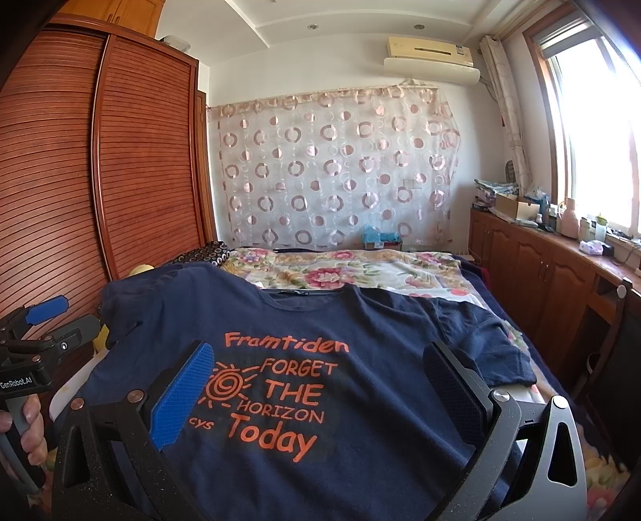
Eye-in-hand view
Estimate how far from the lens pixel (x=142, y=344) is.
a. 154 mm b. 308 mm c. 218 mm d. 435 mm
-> b. 308 mm
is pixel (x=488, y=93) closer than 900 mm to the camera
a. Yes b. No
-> b. No
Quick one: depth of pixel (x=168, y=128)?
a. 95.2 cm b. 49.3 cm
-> a. 95.2 cm
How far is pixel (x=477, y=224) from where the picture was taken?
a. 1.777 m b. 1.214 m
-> a. 1.777 m
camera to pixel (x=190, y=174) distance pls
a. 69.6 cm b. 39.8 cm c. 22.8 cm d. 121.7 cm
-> d. 121.7 cm
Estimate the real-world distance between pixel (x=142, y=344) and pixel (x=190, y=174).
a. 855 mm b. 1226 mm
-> b. 1226 mm
